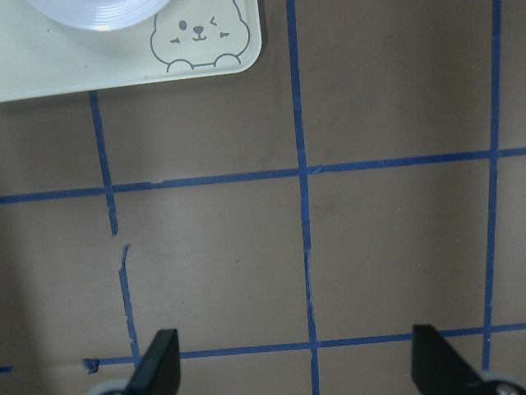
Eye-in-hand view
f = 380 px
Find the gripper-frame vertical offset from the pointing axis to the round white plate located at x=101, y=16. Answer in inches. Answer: up 9.2
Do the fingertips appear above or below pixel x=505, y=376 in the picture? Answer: above
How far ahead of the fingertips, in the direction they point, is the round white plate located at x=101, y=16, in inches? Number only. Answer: 11.9
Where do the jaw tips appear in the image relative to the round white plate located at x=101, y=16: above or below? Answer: below
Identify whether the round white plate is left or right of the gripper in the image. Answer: left
